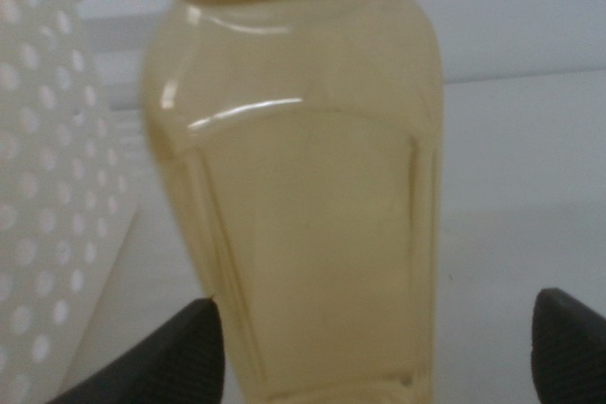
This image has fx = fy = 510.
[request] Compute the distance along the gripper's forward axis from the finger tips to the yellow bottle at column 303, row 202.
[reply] 15.7 cm
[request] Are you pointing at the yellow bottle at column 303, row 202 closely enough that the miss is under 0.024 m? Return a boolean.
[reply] false
